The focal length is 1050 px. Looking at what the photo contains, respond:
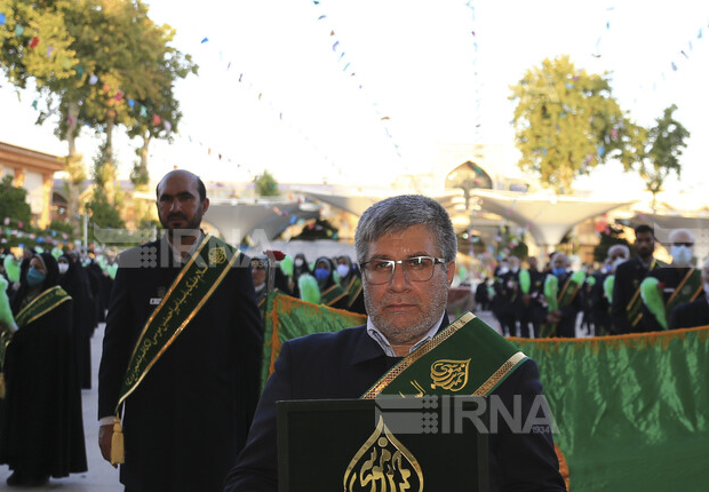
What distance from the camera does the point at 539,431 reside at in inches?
92.8

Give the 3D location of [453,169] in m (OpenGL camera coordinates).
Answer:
(5.70, 4.32, -60.68)

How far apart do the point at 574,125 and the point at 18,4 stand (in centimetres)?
2675

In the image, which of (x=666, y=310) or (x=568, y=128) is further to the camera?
(x=568, y=128)

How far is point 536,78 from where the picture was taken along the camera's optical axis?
54.1m

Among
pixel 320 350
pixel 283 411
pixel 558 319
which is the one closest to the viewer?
pixel 283 411

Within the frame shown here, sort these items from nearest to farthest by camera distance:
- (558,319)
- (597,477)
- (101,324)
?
(597,477) → (558,319) → (101,324)

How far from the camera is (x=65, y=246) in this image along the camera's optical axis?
110 ft

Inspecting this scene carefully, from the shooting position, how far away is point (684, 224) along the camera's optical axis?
43.9 m

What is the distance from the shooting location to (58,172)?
64.7 meters

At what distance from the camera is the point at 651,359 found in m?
4.77

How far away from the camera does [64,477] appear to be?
903cm

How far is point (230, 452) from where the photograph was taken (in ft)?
15.4

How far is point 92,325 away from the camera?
15.7m

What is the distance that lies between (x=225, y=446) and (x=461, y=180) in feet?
186

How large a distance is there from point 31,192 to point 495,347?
207 ft

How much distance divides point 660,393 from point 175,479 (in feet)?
7.30

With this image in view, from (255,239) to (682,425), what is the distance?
156 ft

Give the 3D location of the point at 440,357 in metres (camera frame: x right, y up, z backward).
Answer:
(0.19, -0.25, -2.36)

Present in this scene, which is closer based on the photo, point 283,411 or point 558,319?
point 283,411

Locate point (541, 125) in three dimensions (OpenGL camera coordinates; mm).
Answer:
(9608, 6161, -54105)

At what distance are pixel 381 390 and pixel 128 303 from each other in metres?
2.71

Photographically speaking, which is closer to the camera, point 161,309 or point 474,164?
point 161,309
